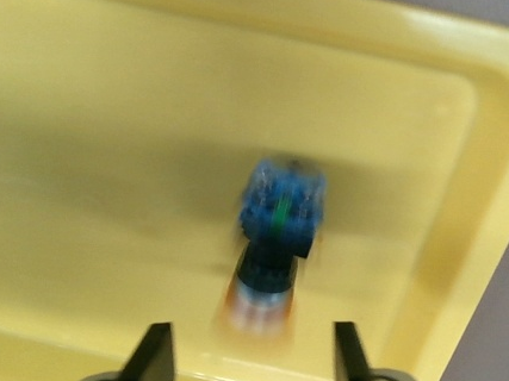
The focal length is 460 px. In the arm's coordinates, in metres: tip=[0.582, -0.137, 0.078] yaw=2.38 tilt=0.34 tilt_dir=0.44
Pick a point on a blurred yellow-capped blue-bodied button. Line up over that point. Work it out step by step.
Blurred yellow-capped blue-bodied button: pixel (277, 235)
Spot straight below the gripper: (270, 267)
Gap right in the picture ≈ 0.002 m
Gap up in the picture ≈ 0.015 m
Picture right, in the arm's axes = (cos(yaw), sin(yaw)) = (cos(2.38), sin(2.38)) = (-0.724, 0.690)
Picture up, in the arm's axes = (-sin(yaw), cos(yaw)) = (-0.690, -0.724)
Move = gap right · picture right + gap up · picture up = 0.002 · (-0.724, 0.690) + 0.015 · (-0.690, -0.724) = (-0.012, -0.009) m
Target = tip + move = (0.582, -0.137) + (-0.012, -0.009) = (0.570, -0.146) m
Length of the move = √((-0.012)² + (-0.009)²) = 0.015 m
Lined up already (within 0.02 m)? 0.015 < 0.02, so yes
